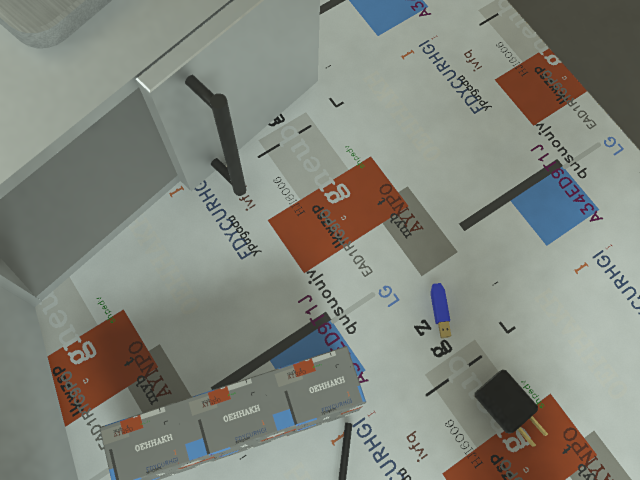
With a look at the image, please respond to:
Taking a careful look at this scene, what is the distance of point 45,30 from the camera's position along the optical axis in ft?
1.418

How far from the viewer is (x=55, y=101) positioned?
0.436 metres

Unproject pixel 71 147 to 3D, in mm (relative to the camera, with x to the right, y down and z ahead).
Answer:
(-210, -78, 596)

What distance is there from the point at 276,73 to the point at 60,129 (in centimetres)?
18.8

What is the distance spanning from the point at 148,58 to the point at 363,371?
0.283m

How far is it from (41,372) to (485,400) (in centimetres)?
33.3

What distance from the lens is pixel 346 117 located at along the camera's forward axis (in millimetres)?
623

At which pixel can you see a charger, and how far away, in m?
[508, 404], 0.529 m

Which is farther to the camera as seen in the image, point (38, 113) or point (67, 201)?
point (67, 201)

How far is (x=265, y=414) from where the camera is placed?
1.501ft

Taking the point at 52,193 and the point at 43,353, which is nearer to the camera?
the point at 43,353

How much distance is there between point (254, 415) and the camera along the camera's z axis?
1.500 ft

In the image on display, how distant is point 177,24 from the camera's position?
454mm

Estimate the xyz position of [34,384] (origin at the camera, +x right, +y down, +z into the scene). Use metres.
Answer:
(-0.203, 0.103, 0.499)

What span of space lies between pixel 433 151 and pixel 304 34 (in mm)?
155

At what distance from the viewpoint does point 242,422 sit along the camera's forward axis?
1.495 feet

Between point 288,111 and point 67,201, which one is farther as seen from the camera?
point 288,111

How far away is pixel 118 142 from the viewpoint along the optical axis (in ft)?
1.962
